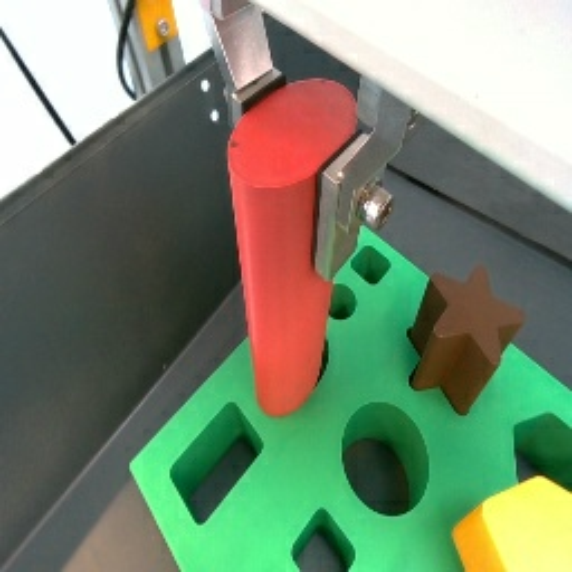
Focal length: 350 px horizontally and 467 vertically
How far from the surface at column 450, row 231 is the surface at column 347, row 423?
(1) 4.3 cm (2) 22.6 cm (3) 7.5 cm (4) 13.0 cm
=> (2)
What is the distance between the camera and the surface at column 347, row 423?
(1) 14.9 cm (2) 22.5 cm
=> (2)
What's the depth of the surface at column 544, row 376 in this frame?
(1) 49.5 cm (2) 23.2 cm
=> (2)
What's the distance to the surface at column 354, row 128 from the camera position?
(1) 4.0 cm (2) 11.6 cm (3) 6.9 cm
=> (2)
